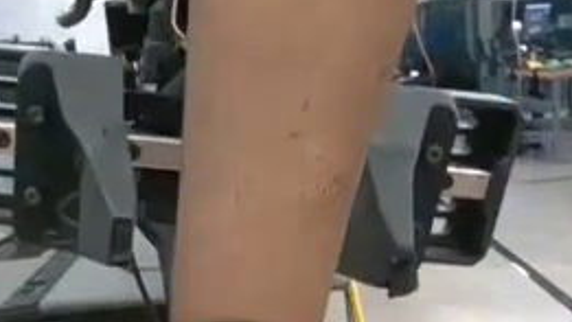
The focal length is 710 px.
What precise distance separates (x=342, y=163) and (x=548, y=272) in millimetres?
4201

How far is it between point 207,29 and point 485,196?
0.604ft

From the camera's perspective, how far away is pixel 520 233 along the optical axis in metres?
4.838

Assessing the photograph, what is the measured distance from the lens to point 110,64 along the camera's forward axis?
0.663ft

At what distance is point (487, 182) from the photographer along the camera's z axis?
0.242 metres

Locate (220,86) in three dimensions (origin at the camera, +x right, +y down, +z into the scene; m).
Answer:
(-0.007, -0.008, 0.077)

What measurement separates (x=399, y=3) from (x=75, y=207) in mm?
148

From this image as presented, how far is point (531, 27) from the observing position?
6199 mm

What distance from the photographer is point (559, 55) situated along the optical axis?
242.67 inches

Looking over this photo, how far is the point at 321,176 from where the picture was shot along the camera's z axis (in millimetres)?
79

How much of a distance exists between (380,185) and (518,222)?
5130 millimetres

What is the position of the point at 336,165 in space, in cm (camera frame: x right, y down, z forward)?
(0.5, 0.1, 8.0)

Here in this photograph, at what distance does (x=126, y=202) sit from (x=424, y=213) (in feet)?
0.344

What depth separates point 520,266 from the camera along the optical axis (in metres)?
4.187

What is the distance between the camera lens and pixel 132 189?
159 millimetres

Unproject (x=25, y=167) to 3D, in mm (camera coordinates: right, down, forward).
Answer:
(-76, 1, 200)

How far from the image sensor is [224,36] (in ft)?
0.245

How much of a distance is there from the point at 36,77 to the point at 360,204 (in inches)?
3.77
